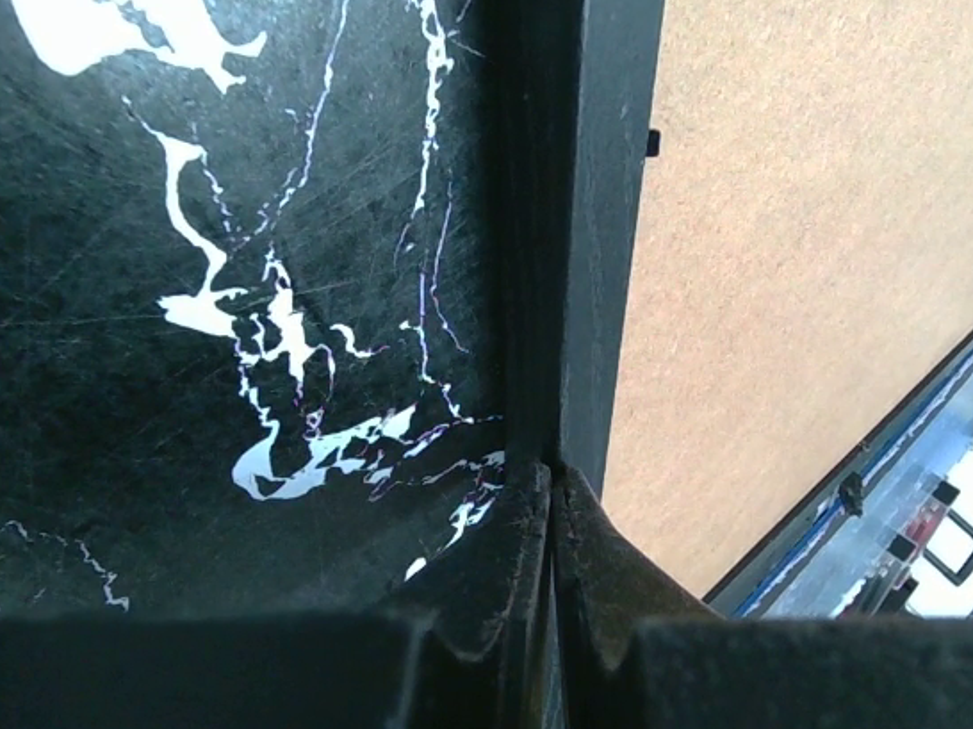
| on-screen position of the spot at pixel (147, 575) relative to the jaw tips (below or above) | below |
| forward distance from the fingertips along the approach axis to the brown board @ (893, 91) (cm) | 9 |
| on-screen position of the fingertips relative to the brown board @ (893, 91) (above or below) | below |
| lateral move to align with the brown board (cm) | right by 8 |
